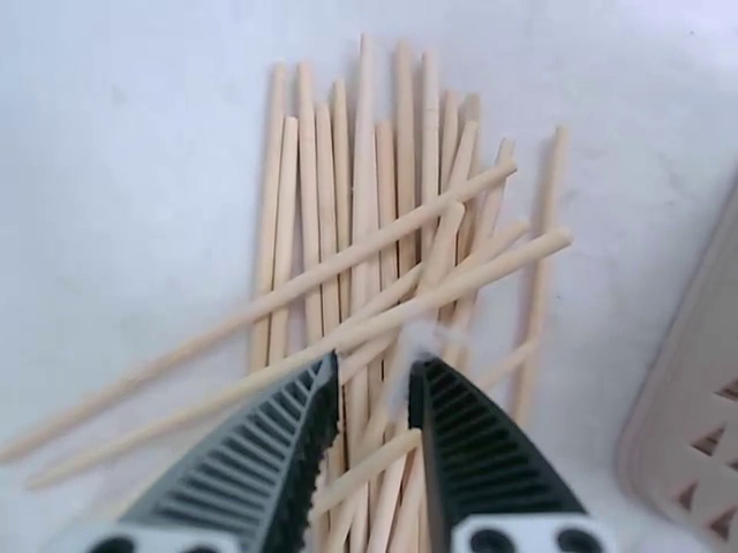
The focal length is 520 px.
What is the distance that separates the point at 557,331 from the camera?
6.64 inches

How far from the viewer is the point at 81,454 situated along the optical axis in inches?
6.91

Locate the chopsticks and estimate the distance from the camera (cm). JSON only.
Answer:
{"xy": [381, 207], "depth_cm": 16.6}

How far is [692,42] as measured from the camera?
0.546 feet

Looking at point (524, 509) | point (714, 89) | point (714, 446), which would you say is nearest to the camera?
point (524, 509)

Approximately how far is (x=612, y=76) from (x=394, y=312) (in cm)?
10.3

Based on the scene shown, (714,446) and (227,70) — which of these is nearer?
(714,446)

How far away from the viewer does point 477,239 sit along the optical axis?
162 mm

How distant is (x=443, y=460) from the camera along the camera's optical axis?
0.090 metres

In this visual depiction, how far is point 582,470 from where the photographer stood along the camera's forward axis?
169 mm

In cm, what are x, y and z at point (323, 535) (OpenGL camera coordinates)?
(-1.5, -8.1, -16.4)

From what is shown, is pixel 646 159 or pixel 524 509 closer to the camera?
pixel 524 509

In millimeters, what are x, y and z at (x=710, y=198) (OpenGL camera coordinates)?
(109, 25, -166)

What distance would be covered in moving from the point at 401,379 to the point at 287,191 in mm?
70

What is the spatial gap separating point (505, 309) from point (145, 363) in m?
0.120

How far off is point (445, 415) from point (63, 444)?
0.463 ft

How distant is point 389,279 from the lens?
0.542 feet

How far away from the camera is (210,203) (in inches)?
6.83
